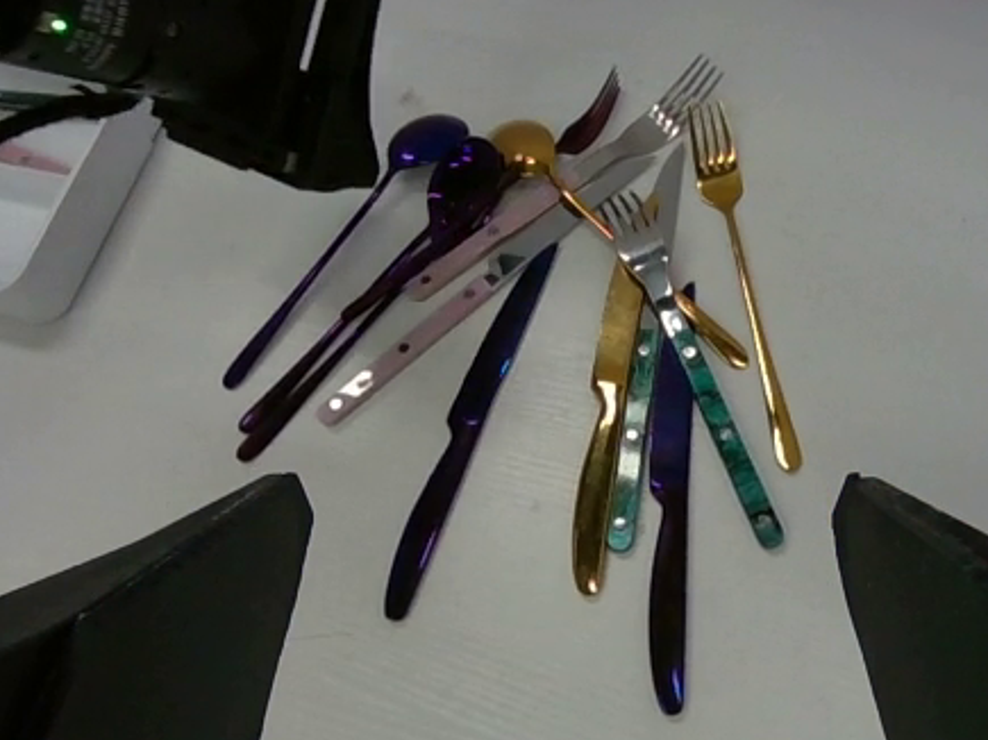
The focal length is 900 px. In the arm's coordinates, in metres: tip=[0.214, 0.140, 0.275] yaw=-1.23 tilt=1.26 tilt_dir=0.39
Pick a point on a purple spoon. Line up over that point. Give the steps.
Purple spoon: at (428, 137)
Spot straight below the gripper: (659, 658)
Gap right in the picture ≈ -0.123 m
Gap up in the picture ≈ 0.293 m
Picture right, in the arm's axes = (cos(yaw), sin(yaw)) = (cos(-1.23), sin(-1.23)) = (0.334, -0.942)
Picture up, in the arm's axes = (-sin(yaw), cos(yaw)) = (0.942, 0.334)
Move = gap right · picture right + gap up · picture up = -0.123 · (0.334, -0.942) + 0.293 · (0.942, 0.334) = (0.235, 0.214) m
Goal = tip + move = (0.214, 0.140) + (0.235, 0.214) = (0.449, 0.354) m
Length of the move = √(0.235² + 0.214²) = 0.318 m
Lined up before moving (within 0.02 m)? 0.318 ≥ 0.02, so no
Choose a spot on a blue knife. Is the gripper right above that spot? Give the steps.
Blue knife: at (489, 368)
Spot straight below the gripper: (659, 658)
Gap right in the picture ≈ -0.083 m
Gap up in the picture ≈ 0.145 m
Picture right, in the arm's axes = (cos(yaw), sin(yaw)) = (cos(-1.23), sin(-1.23)) = (0.334, -0.942)
Picture up, in the arm's axes = (-sin(yaw), cos(yaw)) = (0.942, 0.334)
Move = gap right · picture right + gap up · picture up = -0.083 · (0.334, -0.942) + 0.145 · (0.942, 0.334) = (0.109, 0.127) m
Goal = tip + move = (0.214, 0.140) + (0.109, 0.127) = (0.323, 0.267) m
Length of the move = √(0.109² + 0.127²) = 0.167 m
Lined up (within 0.02 m)? 0.167 ≥ 0.02, so no
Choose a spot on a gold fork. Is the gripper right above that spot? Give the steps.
Gold fork: at (716, 160)
Spot straight below the gripper: (659, 658)
Gap right in the picture ≈ 0.042 m
Gap up in the picture ≈ 0.265 m
Picture right, in the arm's axes = (cos(yaw), sin(yaw)) = (cos(-1.23), sin(-1.23)) = (0.334, -0.942)
Picture up, in the arm's axes = (-sin(yaw), cos(yaw)) = (0.942, 0.334)
Move = gap right · picture right + gap up · picture up = 0.042 · (0.334, -0.942) + 0.265 · (0.942, 0.334) = (0.264, 0.049) m
Goal = tip + move = (0.214, 0.140) + (0.264, 0.049) = (0.478, 0.189) m
Length of the move = √(0.264² + 0.049²) = 0.269 m
Lined up (within 0.02 m)? 0.269 ≥ 0.02, so no
